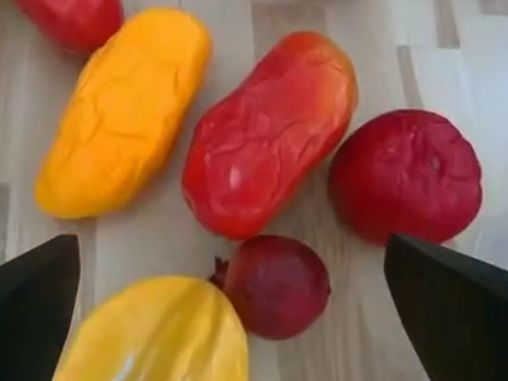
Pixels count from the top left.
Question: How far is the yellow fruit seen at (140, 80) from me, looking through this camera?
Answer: about 21.6cm

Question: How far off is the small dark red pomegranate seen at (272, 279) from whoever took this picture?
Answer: about 20.6cm

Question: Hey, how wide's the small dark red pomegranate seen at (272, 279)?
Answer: about 4.5cm

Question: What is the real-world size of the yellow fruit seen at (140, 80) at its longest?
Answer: about 11.3cm

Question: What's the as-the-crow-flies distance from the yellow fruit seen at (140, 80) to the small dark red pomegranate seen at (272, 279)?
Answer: about 10.8cm

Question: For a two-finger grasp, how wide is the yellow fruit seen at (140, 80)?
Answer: about 5.0cm

